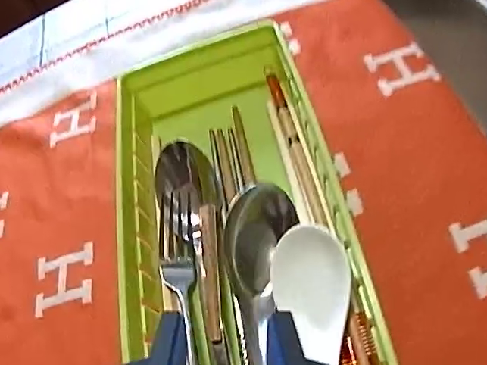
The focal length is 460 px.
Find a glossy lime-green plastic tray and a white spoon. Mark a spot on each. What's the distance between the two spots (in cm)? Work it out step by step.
Glossy lime-green plastic tray: pixel (182, 95), depth: about 33.3 cm
White spoon: pixel (308, 269), depth: about 22.3 cm
Difference across the image: about 13.4 cm
Depth difference = 33.3 - 22.3 = 11.0 cm
Distance = sqrt(difference across the image^2 + depth difference^2) = sqrt(13.4^2 + 11.0^2) = 17.3 cm
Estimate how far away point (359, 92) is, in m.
0.304
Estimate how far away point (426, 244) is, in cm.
23.4
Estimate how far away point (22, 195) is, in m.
0.354
